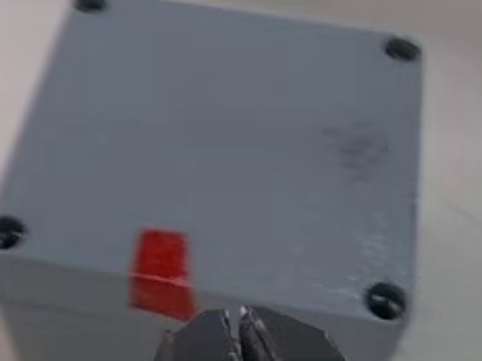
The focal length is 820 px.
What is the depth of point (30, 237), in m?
0.14
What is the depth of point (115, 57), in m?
0.17
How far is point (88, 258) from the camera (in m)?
0.14
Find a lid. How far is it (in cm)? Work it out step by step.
Pixel: (221, 150)
Endpoints: (15, 147), (415, 170)
Size in pixels = √((415 − 15)² + (170 − 147)²) = 401 px
True size ≈ 7.6 cm
Distance = focal length × true size / size in pixels = 820 × 7.6 / 401 = 15.5 cm
